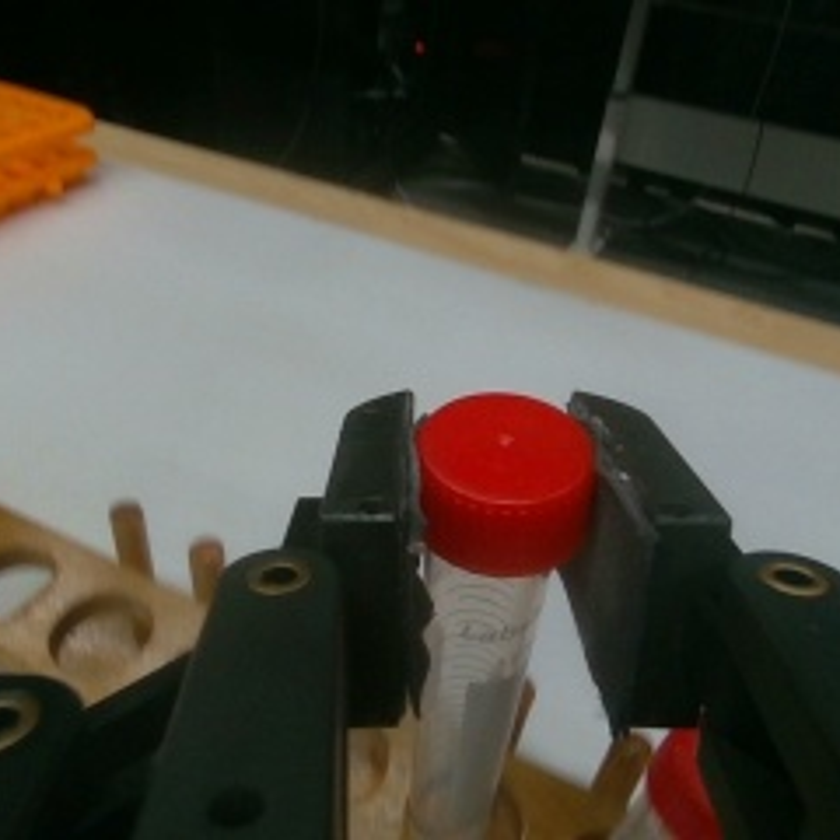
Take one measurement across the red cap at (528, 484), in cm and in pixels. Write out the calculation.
True size ≈ 1.9 cm
Edges: (421, 484), (593, 484)
Size in the image = 593 − 421 = 172 px
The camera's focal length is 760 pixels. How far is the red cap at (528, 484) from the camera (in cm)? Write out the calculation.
Depth = focal length × true size / size in the image = 760 × 1.9 / 172 = 8.4 cm
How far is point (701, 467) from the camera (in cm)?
36.2
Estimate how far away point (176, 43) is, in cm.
157.0
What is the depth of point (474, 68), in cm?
189.6
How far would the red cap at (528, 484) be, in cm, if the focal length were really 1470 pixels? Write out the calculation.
Depth = focal length × true size / size in the image = 1470 × 1.9 / 172 = 16.2 cm
